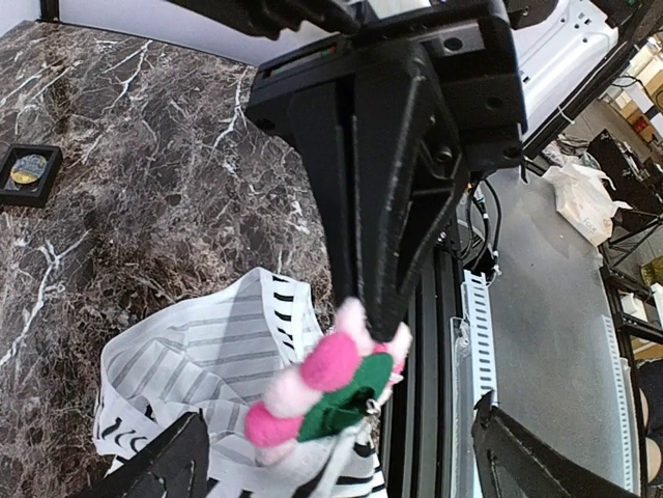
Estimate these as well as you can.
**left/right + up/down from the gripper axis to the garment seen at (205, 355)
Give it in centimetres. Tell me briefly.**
Go 10.6 centimetres to the left and 10.8 centimetres down.

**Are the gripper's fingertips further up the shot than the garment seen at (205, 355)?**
No.

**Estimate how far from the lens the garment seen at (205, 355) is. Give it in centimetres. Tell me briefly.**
Somewhere near 27.6 centimetres.

